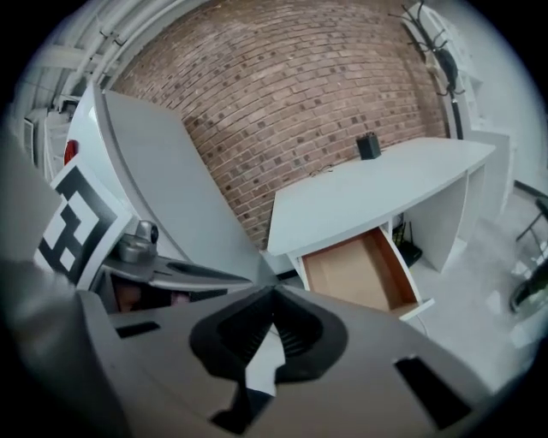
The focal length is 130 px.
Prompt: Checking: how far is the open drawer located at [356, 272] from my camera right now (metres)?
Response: Somewhere near 0.391 metres.

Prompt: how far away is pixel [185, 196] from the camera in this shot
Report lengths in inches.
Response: 17.7 inches, roughly.

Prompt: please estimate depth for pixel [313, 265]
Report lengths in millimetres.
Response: Roughly 471 millimetres.

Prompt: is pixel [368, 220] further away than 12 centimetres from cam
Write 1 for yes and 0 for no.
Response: 1

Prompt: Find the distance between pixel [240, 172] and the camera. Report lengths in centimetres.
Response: Roughly 77.3 centimetres from the viewpoint.

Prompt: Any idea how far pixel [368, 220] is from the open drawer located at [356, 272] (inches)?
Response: The distance is about 10.1 inches.

